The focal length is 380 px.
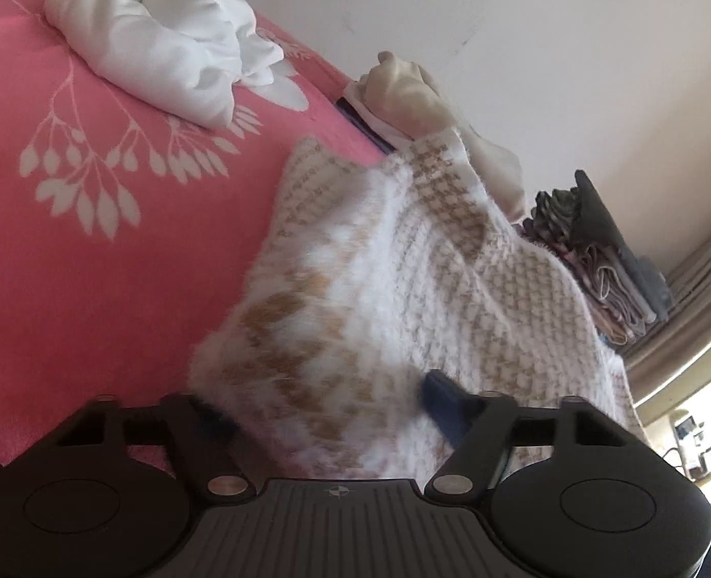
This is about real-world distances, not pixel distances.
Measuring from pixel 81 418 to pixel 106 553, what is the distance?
1.70 inches

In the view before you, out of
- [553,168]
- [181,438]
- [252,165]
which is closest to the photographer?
[181,438]

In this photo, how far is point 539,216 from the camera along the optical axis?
2.013ft

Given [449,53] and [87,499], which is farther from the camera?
[449,53]

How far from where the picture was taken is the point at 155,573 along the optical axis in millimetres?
37

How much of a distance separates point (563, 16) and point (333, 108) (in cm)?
117.6

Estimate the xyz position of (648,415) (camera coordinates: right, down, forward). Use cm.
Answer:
(136.9, 58.7, 130.6)

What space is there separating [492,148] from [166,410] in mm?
479

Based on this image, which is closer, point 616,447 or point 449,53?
point 616,447

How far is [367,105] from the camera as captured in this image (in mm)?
404

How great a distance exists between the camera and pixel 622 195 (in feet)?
3.986

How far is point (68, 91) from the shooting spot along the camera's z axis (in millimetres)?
152

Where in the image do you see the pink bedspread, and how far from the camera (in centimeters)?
(59, 282), 10.8 centimeters

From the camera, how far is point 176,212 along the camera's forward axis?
166 mm

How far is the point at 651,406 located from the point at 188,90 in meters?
1.934

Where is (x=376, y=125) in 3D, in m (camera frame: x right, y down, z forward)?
(0.025, -0.190, 0.415)

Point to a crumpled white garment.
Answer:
(161, 53)

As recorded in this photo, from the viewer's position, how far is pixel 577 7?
0.882 meters

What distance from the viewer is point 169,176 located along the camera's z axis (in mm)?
176
